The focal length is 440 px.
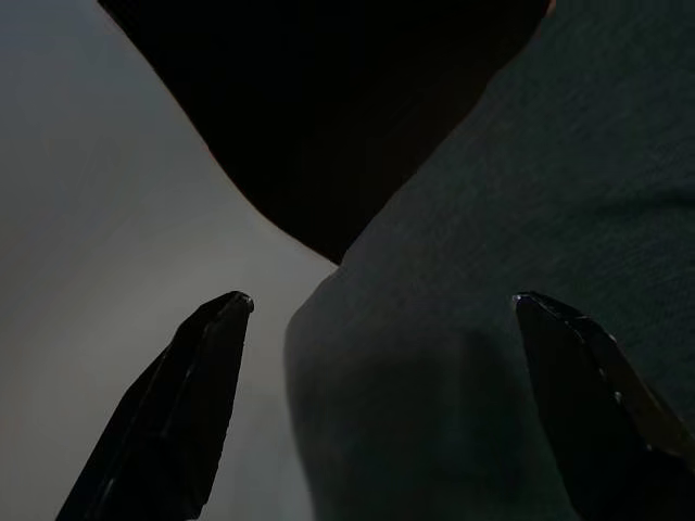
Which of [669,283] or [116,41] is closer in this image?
[669,283]

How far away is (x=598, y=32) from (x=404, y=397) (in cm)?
14.6

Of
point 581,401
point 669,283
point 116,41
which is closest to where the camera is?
point 581,401

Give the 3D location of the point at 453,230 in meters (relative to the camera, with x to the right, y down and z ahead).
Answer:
(0.040, -0.010, 0.174)

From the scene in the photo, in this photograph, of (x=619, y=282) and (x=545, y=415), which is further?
(x=619, y=282)

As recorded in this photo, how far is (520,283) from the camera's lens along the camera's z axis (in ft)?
0.52

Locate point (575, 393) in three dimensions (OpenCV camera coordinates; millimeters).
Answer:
(43, 26, 84)

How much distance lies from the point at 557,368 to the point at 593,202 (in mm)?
76

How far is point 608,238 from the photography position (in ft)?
0.43

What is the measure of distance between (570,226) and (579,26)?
0.211 feet

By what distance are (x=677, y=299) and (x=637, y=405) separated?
0.228 feet

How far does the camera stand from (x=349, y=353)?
0.654ft

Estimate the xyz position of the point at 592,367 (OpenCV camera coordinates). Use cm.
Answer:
(4.3, 2.0, 7.8)

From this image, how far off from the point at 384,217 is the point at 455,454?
0.10m

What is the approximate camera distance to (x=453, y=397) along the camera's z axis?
168mm

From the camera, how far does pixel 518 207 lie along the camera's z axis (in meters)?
0.16

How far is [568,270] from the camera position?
0.14 metres

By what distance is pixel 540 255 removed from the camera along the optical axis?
153 mm

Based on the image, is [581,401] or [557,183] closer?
[581,401]

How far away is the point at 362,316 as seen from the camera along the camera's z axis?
198 millimetres

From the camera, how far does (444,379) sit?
6.70 inches

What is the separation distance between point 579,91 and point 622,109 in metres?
0.01

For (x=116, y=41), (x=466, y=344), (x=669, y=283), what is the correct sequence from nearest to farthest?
(x=669, y=283) → (x=466, y=344) → (x=116, y=41)
